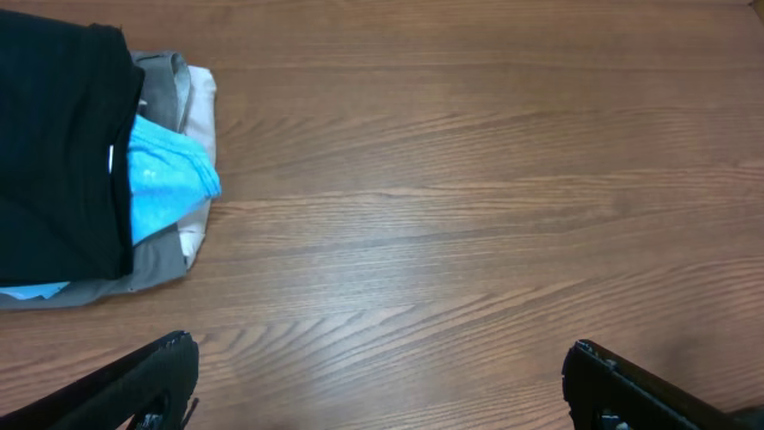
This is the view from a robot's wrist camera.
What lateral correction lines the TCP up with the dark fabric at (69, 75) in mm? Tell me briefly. 283 mm to the left, approximately.
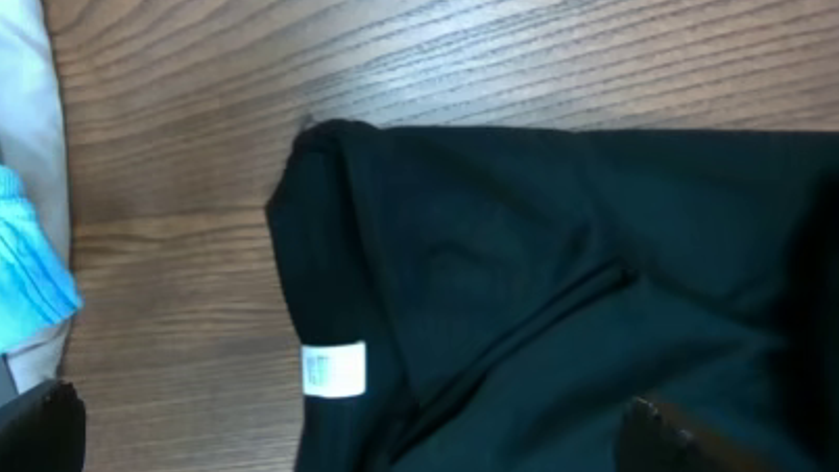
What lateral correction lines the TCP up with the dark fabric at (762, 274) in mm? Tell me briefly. 210 mm to the right, approximately.
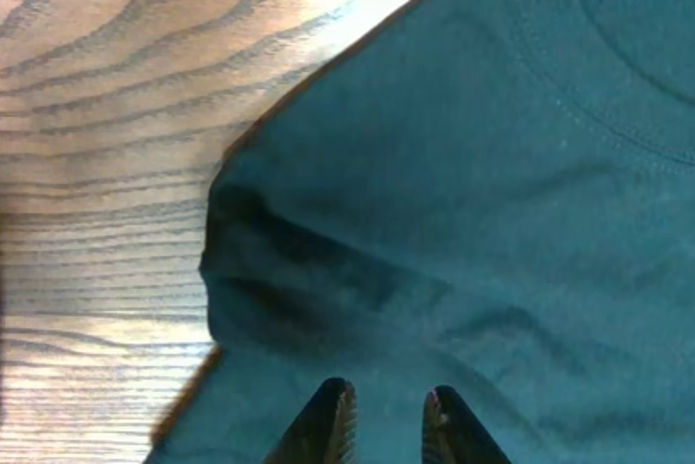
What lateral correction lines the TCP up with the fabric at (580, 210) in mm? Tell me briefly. 70 mm to the right, approximately.
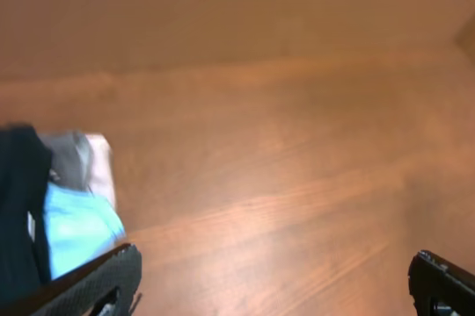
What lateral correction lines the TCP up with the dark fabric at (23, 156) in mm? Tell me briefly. 313 mm to the left, approximately.
